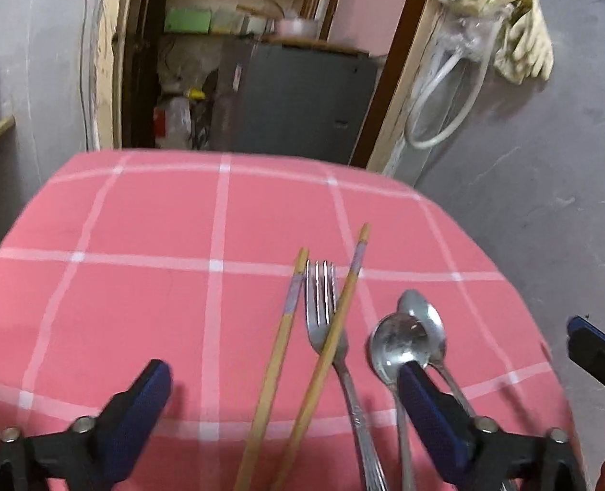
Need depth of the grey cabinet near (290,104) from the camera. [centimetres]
Approximately 95.9 centimetres.
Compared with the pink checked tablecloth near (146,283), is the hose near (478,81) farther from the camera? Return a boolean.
True
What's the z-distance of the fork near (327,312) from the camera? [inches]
Approximately 7.1 inches.
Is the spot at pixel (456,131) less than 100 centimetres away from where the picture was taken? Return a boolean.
True
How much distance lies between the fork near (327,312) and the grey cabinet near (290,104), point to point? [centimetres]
Approximately 94.9 centimetres.
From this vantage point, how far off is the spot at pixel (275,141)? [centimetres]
Approximately 104.6 centimetres.
